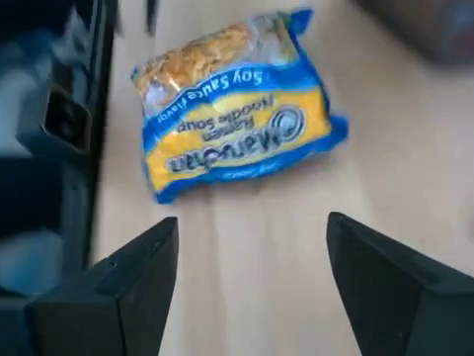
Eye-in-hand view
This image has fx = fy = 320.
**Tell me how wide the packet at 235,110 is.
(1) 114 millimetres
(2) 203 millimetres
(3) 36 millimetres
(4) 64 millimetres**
1

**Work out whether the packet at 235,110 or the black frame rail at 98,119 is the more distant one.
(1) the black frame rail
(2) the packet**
1

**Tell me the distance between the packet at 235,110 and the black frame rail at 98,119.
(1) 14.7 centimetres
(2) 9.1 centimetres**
1

